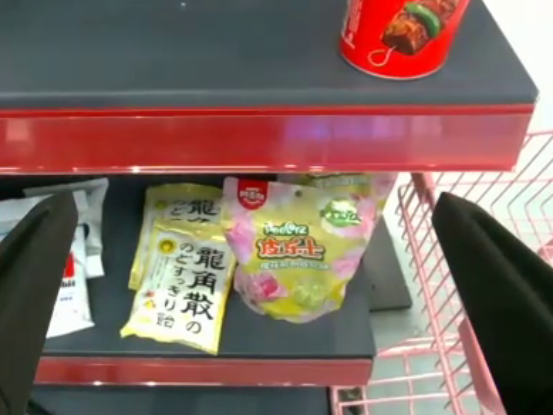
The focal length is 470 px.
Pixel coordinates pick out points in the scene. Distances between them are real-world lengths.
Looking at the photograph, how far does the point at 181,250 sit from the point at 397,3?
0.476 meters

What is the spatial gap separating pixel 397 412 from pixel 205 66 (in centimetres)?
94.8

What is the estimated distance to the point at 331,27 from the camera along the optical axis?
32.5cm

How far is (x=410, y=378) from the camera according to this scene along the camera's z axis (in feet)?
3.184

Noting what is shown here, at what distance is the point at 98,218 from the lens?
0.700 metres

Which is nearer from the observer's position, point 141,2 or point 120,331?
point 141,2

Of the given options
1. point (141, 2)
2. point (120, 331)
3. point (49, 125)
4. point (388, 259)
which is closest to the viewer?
point (49, 125)

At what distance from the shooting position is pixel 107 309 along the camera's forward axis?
2.036 feet

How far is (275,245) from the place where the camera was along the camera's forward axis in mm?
552

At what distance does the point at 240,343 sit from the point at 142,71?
41.8 cm

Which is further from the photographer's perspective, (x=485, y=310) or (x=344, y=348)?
(x=344, y=348)

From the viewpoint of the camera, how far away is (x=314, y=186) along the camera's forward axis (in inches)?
20.90

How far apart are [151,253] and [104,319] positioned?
0.110 meters

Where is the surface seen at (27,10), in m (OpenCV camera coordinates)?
(-0.186, -0.148, 0.334)

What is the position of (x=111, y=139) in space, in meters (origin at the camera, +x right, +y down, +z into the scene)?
(-0.099, -0.040, 0.273)

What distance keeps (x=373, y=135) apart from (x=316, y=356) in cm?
39.6

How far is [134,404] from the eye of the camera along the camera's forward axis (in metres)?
0.913

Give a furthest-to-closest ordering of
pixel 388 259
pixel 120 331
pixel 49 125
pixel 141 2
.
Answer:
1. pixel 388 259
2. pixel 120 331
3. pixel 141 2
4. pixel 49 125

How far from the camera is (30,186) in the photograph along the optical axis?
29.00 inches

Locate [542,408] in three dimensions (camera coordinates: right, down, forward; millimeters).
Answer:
(47, 36, 90)

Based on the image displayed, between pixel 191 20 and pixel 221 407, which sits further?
pixel 221 407

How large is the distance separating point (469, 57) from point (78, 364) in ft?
1.828

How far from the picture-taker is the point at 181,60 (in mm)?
294
